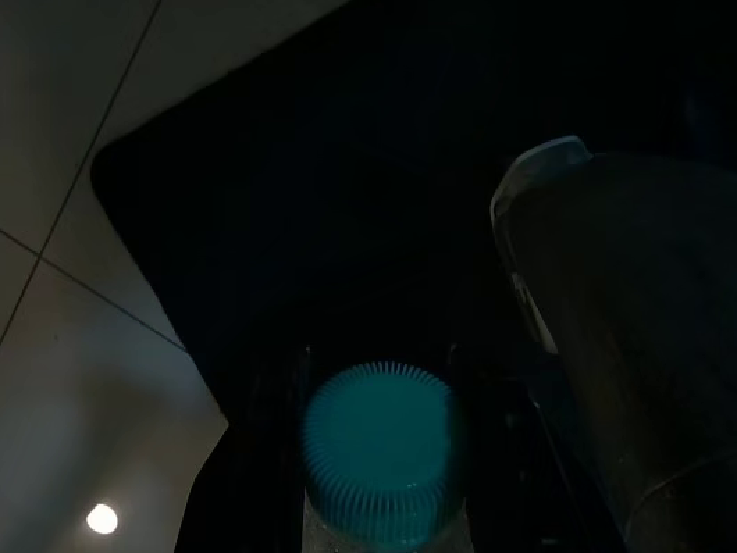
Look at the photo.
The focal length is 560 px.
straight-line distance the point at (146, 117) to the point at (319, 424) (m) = 0.585
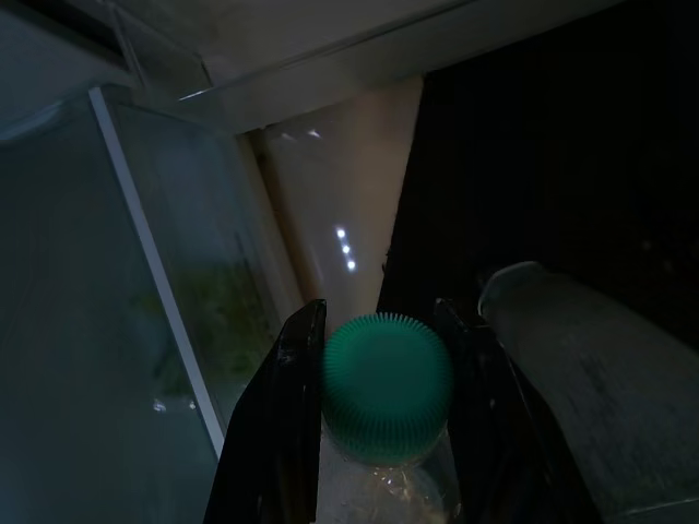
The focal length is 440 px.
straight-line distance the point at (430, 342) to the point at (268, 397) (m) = 0.036
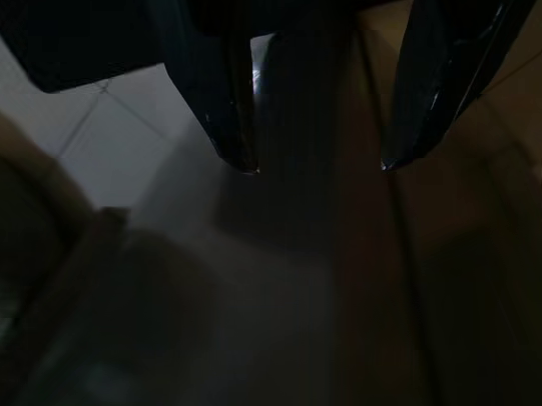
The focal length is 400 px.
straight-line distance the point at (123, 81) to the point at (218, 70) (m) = 0.840
